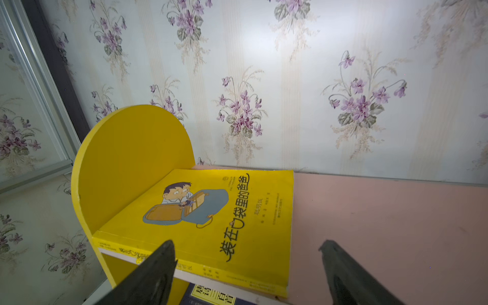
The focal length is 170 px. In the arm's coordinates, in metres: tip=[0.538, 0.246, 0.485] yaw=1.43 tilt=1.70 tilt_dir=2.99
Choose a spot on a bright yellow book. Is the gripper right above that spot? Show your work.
Bright yellow book: at (224, 219)
Where the gripper would land: below the picture
Offset right in the picture ≈ -0.028 m
Offset up in the picture ≈ 0.086 m
Picture right, in the arm's axes = (cos(yaw), sin(yaw)) = (cos(1.43), sin(1.43)) = (0.140, 0.990)
Picture up, in the arm's axes = (-sin(yaw), cos(yaw)) = (-0.990, 0.140)
Move = offset right · picture right + offset up · picture up = -0.028 · (0.140, 0.990) + 0.086 · (-0.990, 0.140) = (-0.089, -0.016) m
New position = tip + move = (0.538, 0.246) + (-0.089, -0.016) = (0.449, 0.230) m
Distance to move = √((-0.089)² + (-0.016)²) = 0.090 m
Lined up (within 0.02 m)? 0.090 ≥ 0.02, so no
